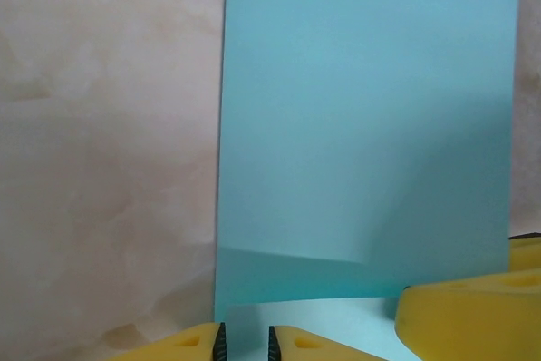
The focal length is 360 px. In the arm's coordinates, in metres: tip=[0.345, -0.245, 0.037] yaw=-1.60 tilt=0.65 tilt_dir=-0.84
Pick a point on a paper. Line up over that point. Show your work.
Paper: at (364, 162)
Spot straight below the gripper: (214, 317)
Error right in the image ≈ 0.061 m
Error up in the image ≈ 0.052 m
Image right, in the arm's axes = (cos(yaw), sin(yaw)) = (cos(-1.60), sin(-1.60)) = (-0.029, -1.000)
Image up, in the arm's axes = (-sin(yaw), cos(yaw)) = (1.000, -0.029)
Move = error right · image right + error up · image up = 0.061 · (-0.029, -1.000) + 0.052 · (1.000, -0.029) = (0.050, -0.063) m
Goal = tip + move = (0.345, -0.245) + (0.050, -0.063) = (0.395, -0.308) m
Distance to move = √(0.050² + (-0.063)²) = 0.080 m
Lined up before the move (within 0.02 m)? 0.080 ≥ 0.02, so no
